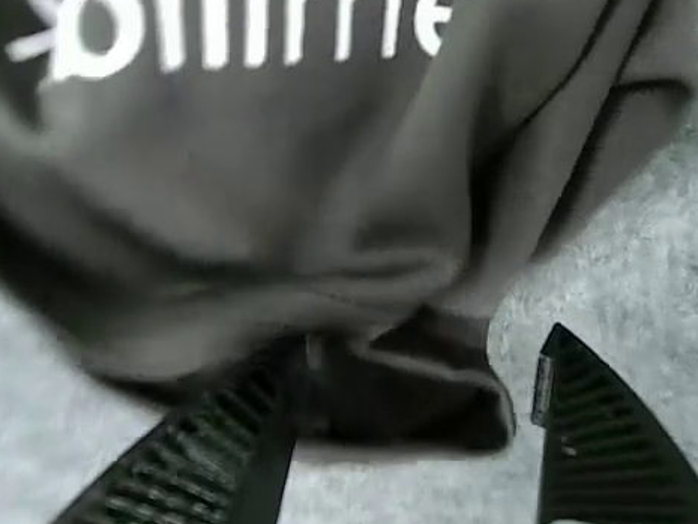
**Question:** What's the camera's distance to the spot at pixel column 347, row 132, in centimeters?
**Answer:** 11.0

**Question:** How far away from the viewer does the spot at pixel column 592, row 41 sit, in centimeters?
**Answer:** 10.6

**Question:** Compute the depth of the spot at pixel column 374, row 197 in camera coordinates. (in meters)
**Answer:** 0.110

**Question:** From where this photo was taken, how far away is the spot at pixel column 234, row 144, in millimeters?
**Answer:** 104

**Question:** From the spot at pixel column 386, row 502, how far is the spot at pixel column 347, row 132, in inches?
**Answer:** 4.8

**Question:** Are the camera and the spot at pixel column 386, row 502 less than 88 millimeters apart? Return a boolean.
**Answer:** False

